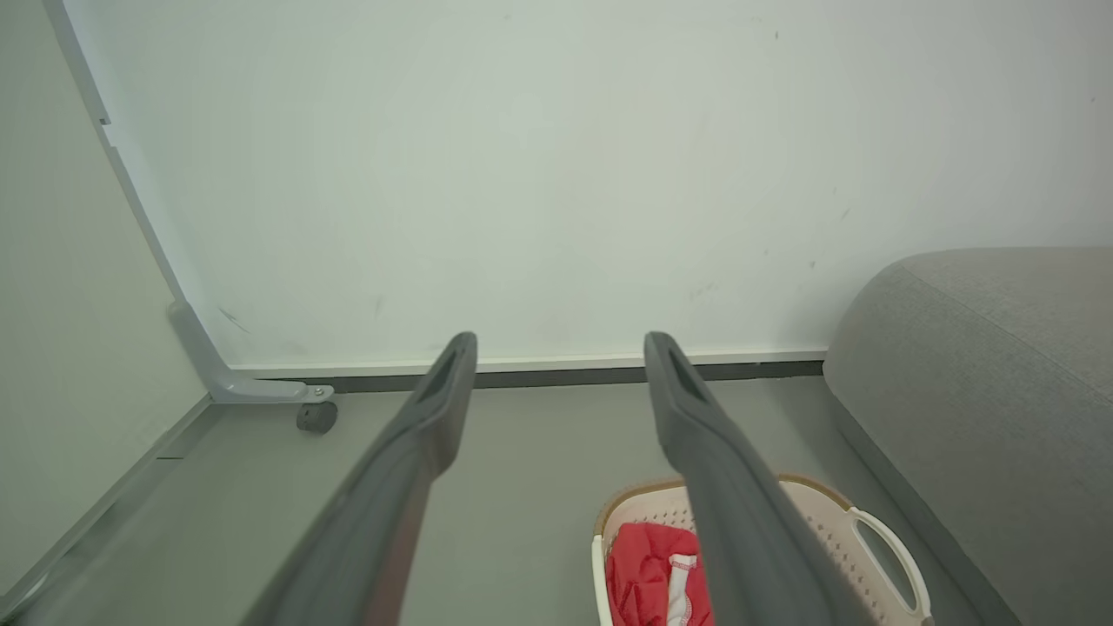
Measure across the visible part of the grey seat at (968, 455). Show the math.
True span ~ 43.5 cm
Opposite edges: (968, 249), (968, 595)
Span in pixels = 595 - 249 = 346 px
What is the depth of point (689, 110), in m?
0.591
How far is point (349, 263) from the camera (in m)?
0.680
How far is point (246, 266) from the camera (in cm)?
67.1
